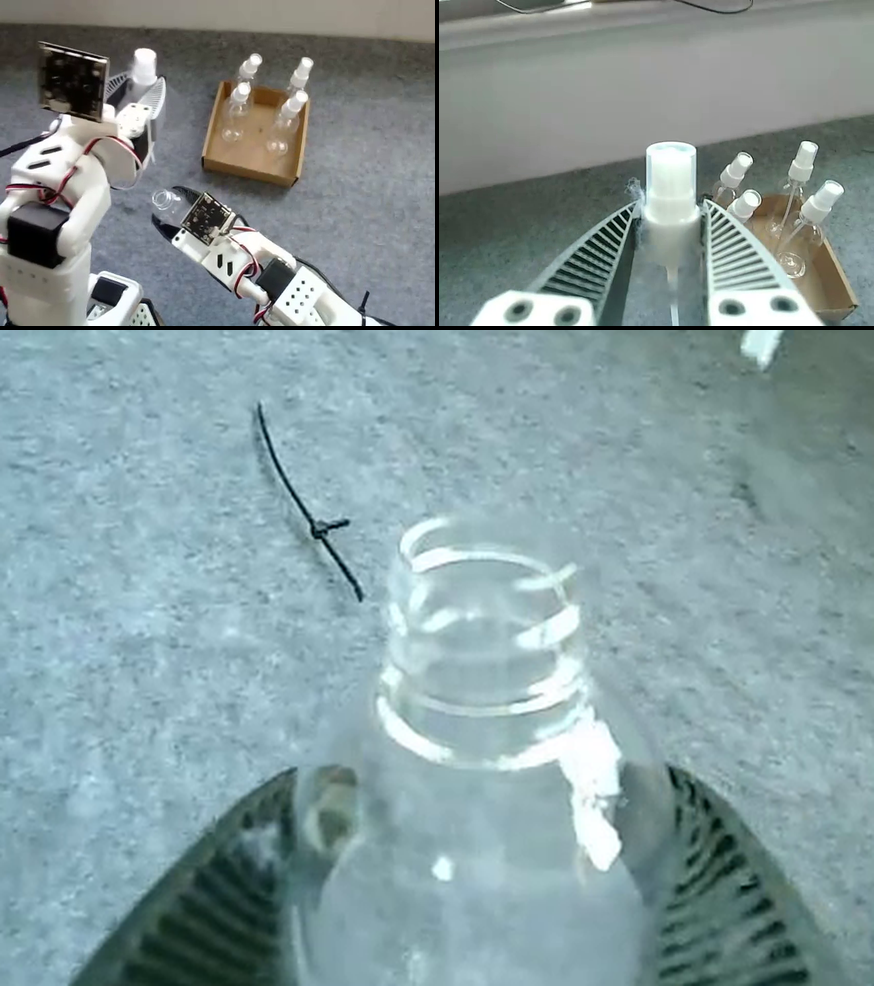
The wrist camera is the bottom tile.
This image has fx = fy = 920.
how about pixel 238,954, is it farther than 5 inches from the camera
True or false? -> False.
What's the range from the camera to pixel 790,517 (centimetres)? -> In this image, the depth of pixel 790,517 is roughly 34.2 centimetres.
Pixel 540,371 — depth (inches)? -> The z-distance from the camera to pixel 540,371 is 15.3 inches.
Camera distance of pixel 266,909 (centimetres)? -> The distance from the camera to pixel 266,909 is 10.0 centimetres.
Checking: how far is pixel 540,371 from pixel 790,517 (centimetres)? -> Between pixel 540,371 and pixel 790,517, the distance is 12.4 centimetres.
